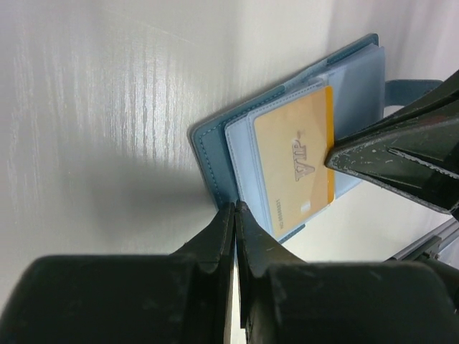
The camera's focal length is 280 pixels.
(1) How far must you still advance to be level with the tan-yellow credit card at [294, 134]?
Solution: 3.4 centimetres along the approach axis.
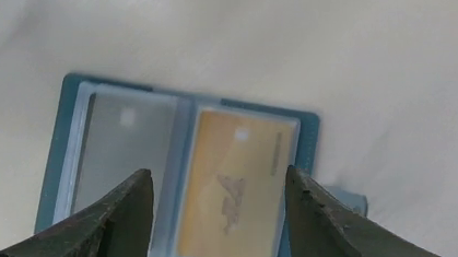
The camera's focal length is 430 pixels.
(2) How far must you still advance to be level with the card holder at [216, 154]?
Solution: 6.3 centimetres along the approach axis.
